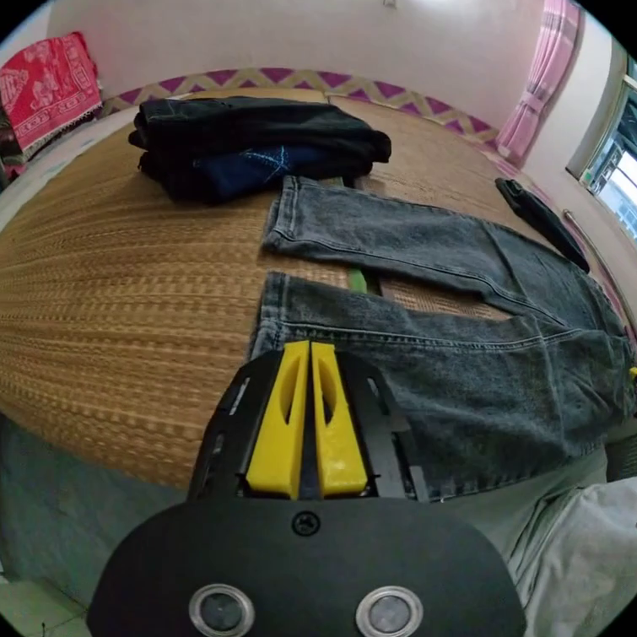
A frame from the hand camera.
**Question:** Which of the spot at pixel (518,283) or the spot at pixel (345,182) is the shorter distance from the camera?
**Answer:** the spot at pixel (518,283)

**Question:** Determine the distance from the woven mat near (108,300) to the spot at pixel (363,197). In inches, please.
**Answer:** 14.2 inches

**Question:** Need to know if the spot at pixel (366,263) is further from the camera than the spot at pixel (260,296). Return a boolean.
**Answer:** true

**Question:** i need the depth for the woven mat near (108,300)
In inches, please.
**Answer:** 7.6 inches

